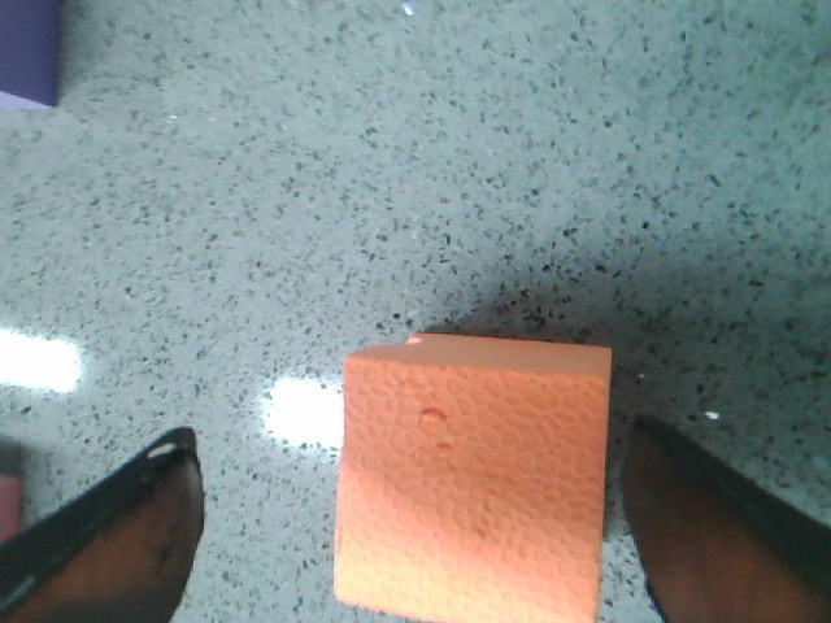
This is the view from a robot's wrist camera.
Quick one: lateral offset from the jaws to the cube at (474,474) (centimeters)? No need to be exact. Say it as you would aloud.
One centimetre to the right
How far is it, along the gripper's heading, from the fingertips to the cube at (474,474) (centimeters)? No need to be exact. Say it as you would aloud.
Two centimetres
Based on the hand-eye camera, up or down to aim at the cube at (474,474)?
Down
